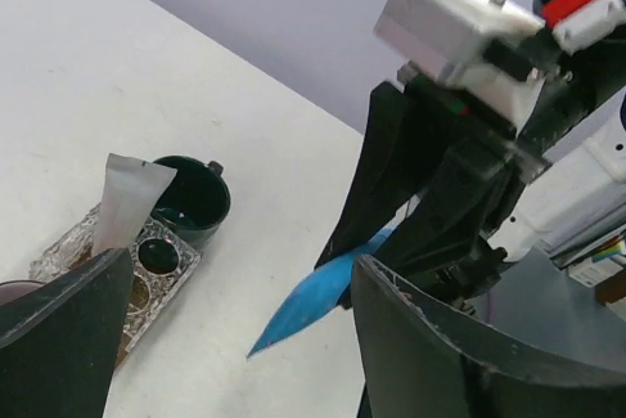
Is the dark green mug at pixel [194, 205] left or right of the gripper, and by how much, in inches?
2.6 in left
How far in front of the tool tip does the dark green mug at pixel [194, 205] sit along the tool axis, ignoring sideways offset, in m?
about 0.264 m
